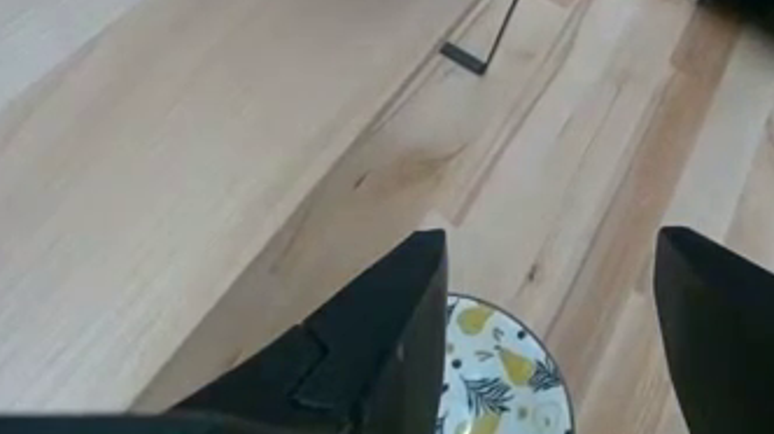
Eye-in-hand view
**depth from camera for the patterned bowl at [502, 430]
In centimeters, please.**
38

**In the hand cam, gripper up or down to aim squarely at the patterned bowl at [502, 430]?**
down

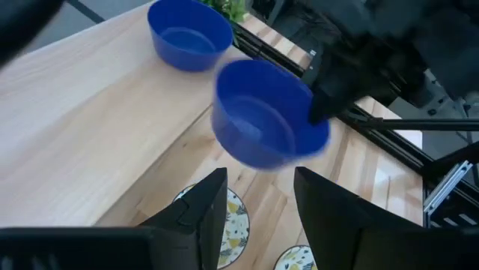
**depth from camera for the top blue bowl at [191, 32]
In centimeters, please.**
37

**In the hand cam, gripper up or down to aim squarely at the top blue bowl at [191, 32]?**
up

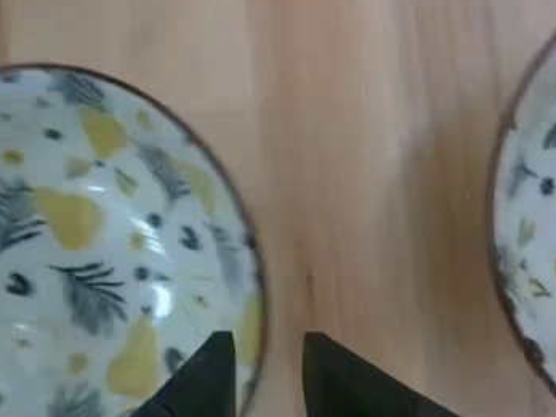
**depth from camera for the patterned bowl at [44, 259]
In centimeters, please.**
18

